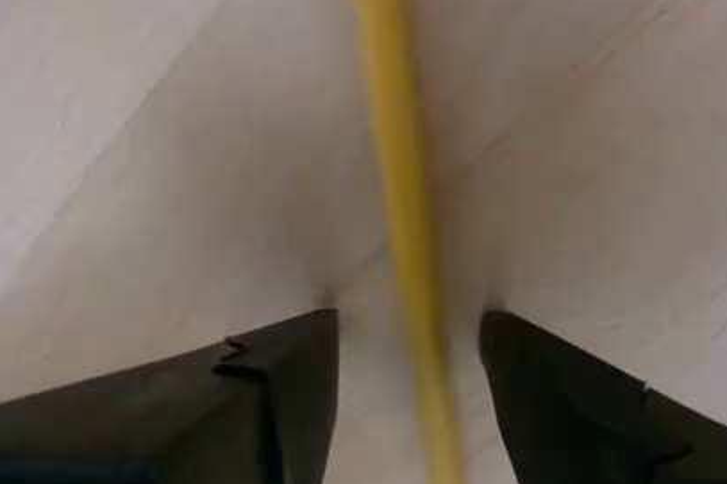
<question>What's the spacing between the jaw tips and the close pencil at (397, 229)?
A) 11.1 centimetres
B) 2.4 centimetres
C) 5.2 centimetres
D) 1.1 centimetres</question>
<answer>B) 2.4 centimetres</answer>
